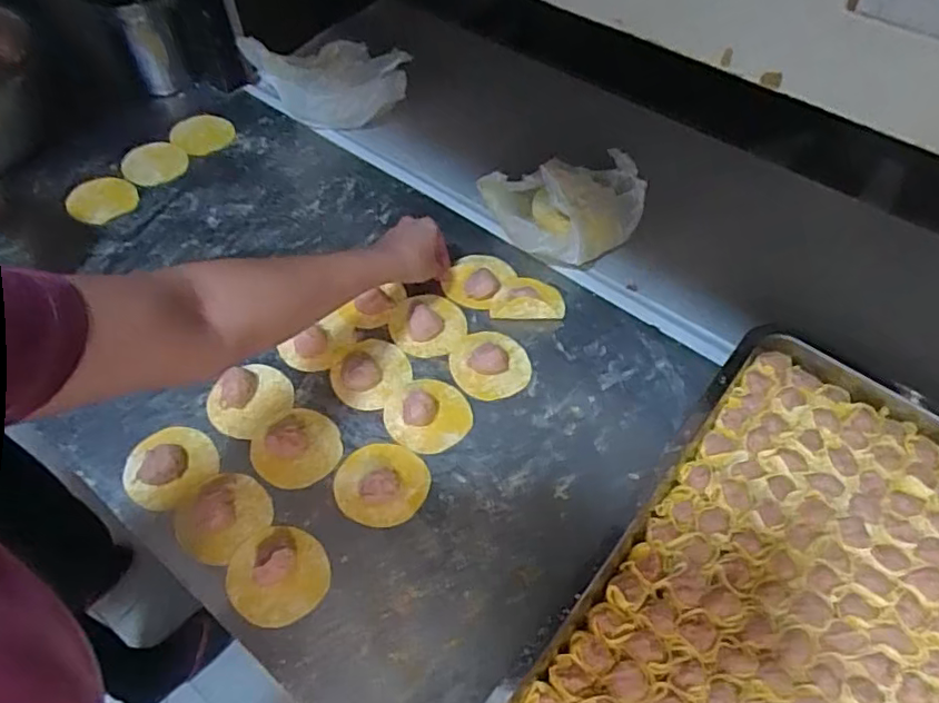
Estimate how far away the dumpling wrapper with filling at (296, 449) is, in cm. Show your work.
Edges: (249, 449), (343, 449)
Actual span: about 8.7 cm
Span in pixels = 343 - 249 = 94 px
Focal length: about 650 px
Distance = focal length * actual span / span in pixels = 650 * 8.7 / 94 = 60.2 cm
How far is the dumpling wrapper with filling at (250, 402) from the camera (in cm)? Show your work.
Edges: (206, 401), (293, 401)
Actual span: about 8.5 cm
Span in pixels = 293 - 206 = 87 px
Distance = focal length * actual span / span in pixels = 650 * 8.5 / 87 = 63.5 cm
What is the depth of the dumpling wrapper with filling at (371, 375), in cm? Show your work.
Edges: (342, 402), (398, 348)
Actual span: about 7.9 cm
Span in pixels = sqrt((398 - 342)^2 + (402 - 348)^2) = 78 px
Distance = focal length * actual span / span in pixels = 650 * 7.9 / 78 = 65.8 cm
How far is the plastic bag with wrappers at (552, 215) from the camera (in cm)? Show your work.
Edges: (477, 187), (647, 187)
Actual span: about 18.9 cm
Span in pixels = 647 - 477 = 170 px
Distance = focal length * actual span / span in pixels = 650 * 18.9 / 170 = 72.3 cm
